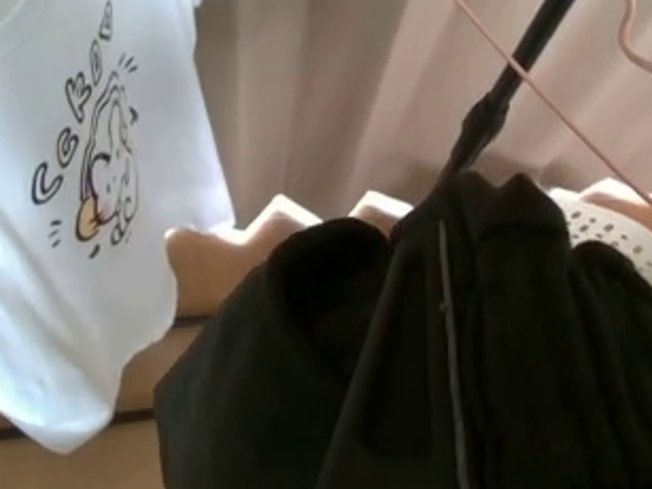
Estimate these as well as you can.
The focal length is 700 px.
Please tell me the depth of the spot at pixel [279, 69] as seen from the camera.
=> 100.4 centimeters
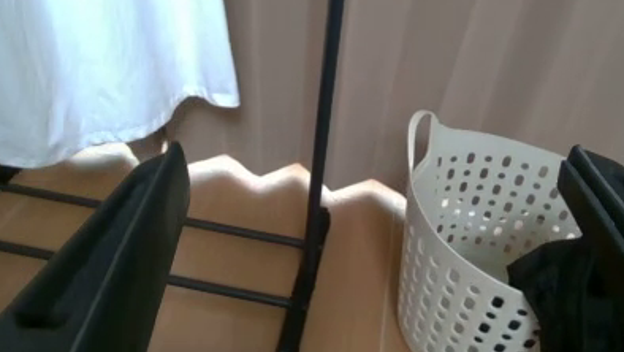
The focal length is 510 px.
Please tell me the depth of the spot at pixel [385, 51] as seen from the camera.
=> 104.4 centimeters
